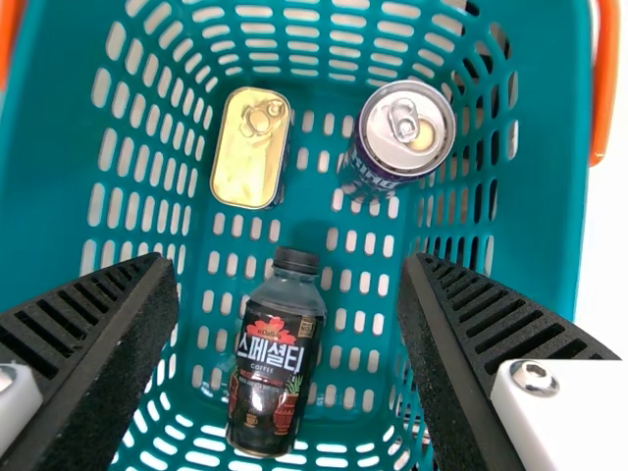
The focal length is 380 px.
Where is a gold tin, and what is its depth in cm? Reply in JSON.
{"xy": [251, 146], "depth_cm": 32.1}
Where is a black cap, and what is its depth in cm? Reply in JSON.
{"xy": [288, 259], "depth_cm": 31.2}
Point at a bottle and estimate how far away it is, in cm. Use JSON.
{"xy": [287, 313], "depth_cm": 29.8}
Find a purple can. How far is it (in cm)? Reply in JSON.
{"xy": [404, 130], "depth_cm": 21.6}
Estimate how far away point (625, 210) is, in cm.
22.6
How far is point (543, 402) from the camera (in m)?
0.06
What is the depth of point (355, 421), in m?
0.36
